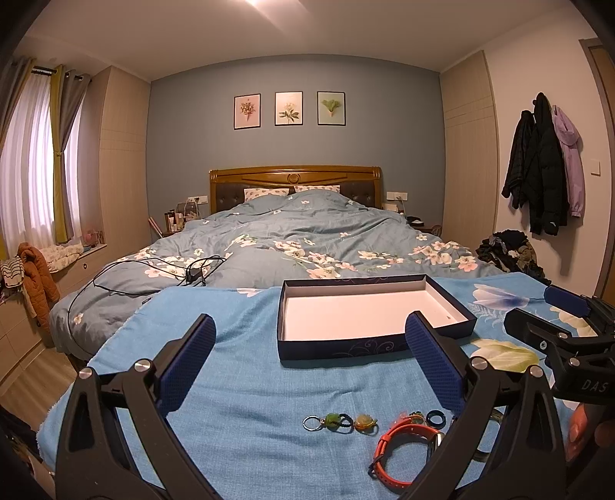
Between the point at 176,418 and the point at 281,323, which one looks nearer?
the point at 176,418

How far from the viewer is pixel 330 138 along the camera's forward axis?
7.530 ft

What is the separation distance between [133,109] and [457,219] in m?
3.91

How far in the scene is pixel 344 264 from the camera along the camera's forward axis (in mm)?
902

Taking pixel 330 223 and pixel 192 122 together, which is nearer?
pixel 330 223

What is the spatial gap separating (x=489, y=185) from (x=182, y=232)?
2512mm

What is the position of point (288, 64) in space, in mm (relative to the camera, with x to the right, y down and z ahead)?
(-239, -2030, 2032)

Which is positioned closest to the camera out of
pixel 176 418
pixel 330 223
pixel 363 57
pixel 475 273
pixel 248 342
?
pixel 176 418

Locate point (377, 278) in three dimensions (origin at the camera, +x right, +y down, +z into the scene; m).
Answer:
(0.136, 0.062, 0.458)

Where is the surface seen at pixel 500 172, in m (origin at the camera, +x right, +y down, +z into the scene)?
(1.670, -0.659, 1.494)

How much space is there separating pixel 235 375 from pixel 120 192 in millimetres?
2645

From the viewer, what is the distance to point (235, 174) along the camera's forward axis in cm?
231.7

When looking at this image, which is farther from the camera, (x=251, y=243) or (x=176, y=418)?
(x=251, y=243)

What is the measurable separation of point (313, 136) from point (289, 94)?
55.1 cm

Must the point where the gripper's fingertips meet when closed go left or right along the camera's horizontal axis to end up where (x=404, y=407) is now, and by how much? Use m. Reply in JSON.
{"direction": "right", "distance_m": 0.101}

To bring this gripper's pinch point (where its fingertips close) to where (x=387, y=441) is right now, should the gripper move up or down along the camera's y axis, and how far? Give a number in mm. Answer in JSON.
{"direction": "down", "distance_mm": 131}

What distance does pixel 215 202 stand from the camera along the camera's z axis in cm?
235.8

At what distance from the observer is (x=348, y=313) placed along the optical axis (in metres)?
0.39

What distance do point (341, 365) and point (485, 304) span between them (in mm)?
327

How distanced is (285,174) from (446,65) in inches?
91.66

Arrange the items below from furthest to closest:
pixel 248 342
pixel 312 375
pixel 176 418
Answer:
pixel 248 342
pixel 312 375
pixel 176 418

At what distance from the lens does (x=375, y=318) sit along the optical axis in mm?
370

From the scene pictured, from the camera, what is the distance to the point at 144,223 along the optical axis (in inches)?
93.38

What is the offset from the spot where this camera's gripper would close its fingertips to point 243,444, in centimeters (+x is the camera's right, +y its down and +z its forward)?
(-6.0, 14.4, 2.2)

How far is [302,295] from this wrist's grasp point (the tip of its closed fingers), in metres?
0.32

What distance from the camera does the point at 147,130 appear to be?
7.061 feet

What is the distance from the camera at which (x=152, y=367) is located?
0.06 m
